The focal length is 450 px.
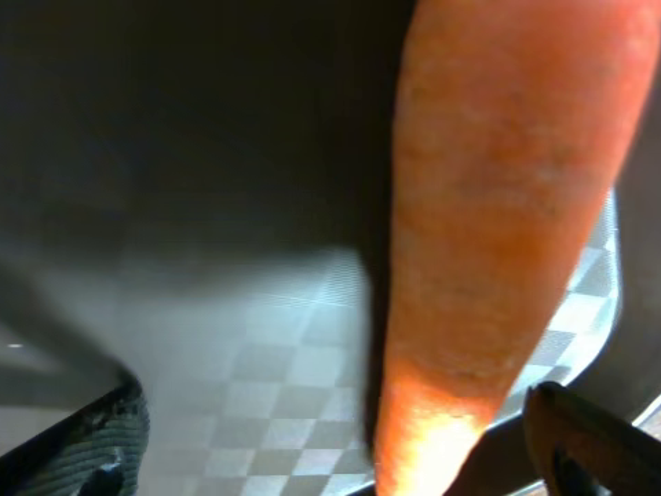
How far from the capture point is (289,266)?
88mm

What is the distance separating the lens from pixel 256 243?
0.273 ft

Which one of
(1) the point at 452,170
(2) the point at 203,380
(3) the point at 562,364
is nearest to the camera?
(1) the point at 452,170

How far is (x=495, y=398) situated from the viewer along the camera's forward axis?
0.082 m

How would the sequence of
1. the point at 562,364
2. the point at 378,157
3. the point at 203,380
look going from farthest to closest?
the point at 562,364 → the point at 203,380 → the point at 378,157

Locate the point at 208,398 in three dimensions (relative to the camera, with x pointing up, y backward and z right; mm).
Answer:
(-35, -104, -28)

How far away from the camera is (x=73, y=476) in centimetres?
7.0

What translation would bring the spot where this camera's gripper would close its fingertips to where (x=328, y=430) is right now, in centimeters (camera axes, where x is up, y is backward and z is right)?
(-1.5, -2.4, -0.1)

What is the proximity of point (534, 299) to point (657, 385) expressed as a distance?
7.6 cm

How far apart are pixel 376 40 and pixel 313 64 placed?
0.034ft

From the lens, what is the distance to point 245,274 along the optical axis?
0.087 metres

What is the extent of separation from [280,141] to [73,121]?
30 mm

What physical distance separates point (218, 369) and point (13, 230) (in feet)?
0.157

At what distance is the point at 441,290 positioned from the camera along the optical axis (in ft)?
0.217

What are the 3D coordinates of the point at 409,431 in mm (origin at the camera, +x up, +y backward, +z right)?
(-38, -92, 16)

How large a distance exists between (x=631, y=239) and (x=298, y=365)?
79mm

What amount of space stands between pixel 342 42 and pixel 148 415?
0.280ft

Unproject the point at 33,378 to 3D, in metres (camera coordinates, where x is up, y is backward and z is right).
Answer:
(-0.026, -0.090, -0.060)

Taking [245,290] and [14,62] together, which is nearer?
[14,62]

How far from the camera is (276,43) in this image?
0.065 metres

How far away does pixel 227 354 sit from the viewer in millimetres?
97

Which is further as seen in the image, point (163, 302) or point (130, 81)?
point (163, 302)

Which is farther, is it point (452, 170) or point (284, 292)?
point (284, 292)

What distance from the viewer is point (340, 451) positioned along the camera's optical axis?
0.126 m

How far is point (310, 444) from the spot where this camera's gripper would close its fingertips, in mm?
33

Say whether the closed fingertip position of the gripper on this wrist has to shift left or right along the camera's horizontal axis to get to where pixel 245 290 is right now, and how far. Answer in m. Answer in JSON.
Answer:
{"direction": "left", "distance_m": 0.017}

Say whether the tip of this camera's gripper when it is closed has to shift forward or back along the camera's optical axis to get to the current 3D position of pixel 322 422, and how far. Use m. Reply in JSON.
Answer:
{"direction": "forward", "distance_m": 0.022}
